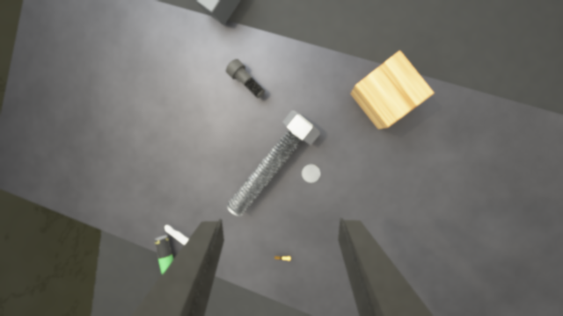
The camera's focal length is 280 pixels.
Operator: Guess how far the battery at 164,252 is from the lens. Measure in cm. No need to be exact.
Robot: 31 cm
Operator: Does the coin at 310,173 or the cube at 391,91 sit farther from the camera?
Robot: The coin
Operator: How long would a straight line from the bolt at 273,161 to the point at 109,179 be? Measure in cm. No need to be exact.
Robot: 20 cm
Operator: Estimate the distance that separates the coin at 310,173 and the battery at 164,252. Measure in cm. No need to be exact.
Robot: 18 cm
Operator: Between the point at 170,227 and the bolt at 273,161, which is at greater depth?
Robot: The point at 170,227
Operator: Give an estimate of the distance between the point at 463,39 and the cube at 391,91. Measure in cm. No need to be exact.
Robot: 10 cm
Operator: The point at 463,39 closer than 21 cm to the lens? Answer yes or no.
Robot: No
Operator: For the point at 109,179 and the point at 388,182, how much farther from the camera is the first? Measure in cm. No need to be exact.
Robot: 5 cm
